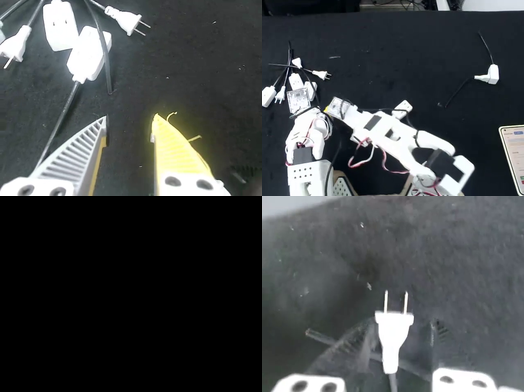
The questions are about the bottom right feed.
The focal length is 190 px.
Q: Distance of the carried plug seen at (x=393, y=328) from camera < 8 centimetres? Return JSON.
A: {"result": false}
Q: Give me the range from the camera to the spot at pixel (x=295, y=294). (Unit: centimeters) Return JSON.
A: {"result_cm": 11.9}
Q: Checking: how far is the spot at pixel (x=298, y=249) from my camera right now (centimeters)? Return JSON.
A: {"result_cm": 11.4}
